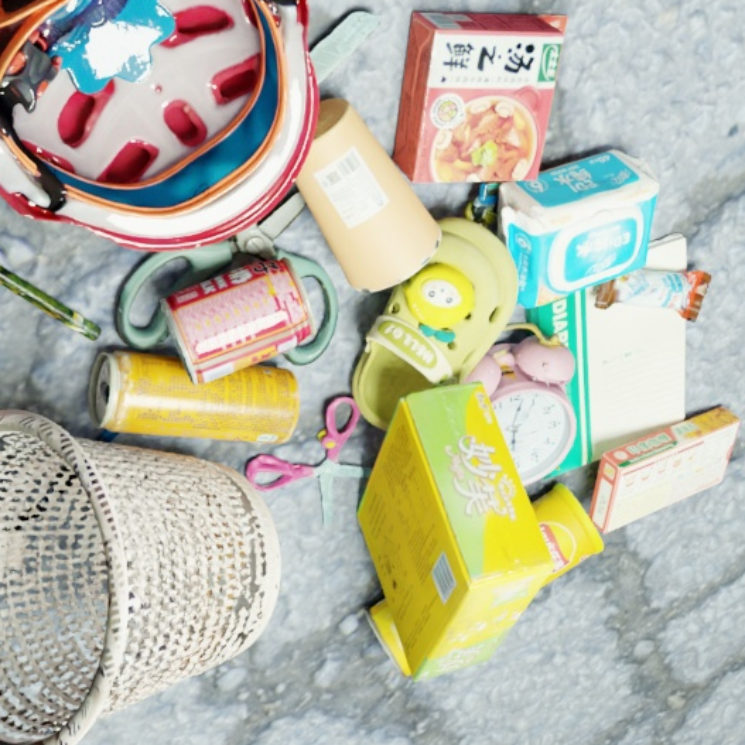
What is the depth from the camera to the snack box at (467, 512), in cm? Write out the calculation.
Edges: (450, 385), (450, 671)
True span across the line of sight ≈ 22.1 cm
Apparent span = 671 - 385 = 286 px
Focal length ≈ 1300 px
Depth = focal length * true span / apparent span = 1300 * 22.1 / 286 = 100.5 cm
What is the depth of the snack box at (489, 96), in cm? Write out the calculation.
Edges: (400, 94), (554, 94)
True span across the line of sight ≈ 11.1 cm
Apparent span = 554 - 400 = 154 px
Depth = focal length * true span / apparent span = 1300 * 11.1 / 154 = 93.7 cm
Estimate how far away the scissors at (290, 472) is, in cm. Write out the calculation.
Edges: (253, 484), (358, 407)
True span across the line of sight ≈ 10.6 cm
Apparent span = sqrt((358 - 253)^2 + (484 - 407)^2) = 130 px
Depth = focal length * true span / apparent span = 1300 * 10.6 / 130 = 106.0 cm
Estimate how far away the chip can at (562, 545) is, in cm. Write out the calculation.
Edges: (392, 660), (585, 511)
True span across the line of sight ≈ 21.7 cm
Apparent span = sqrt((585 - 392)^2 + (660 - 511)^2) = 244 px
Depth = focal length * true span / apparent span = 1300 * 21.7 / 244 = 115.6 cm
